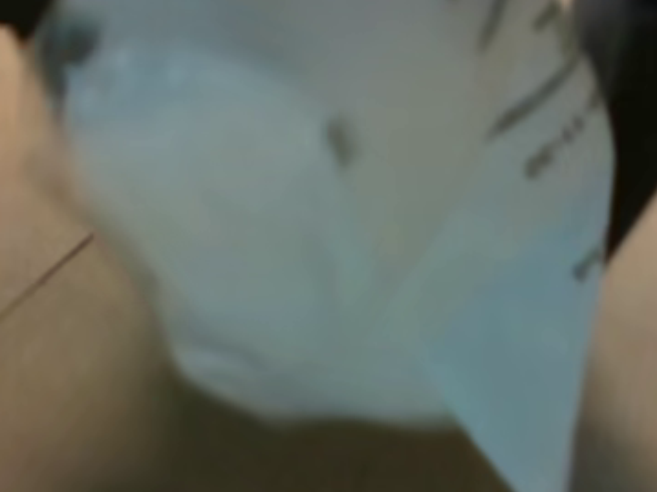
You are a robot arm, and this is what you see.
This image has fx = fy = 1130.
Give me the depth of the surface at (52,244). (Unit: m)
0.136 metres

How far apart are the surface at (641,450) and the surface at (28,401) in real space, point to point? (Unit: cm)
6.5 centimetres

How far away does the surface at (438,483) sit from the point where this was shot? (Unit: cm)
11.5 centimetres

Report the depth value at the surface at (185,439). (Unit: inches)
4.6 inches

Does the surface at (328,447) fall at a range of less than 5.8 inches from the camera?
yes

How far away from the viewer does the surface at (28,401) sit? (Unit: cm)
12.1 centimetres

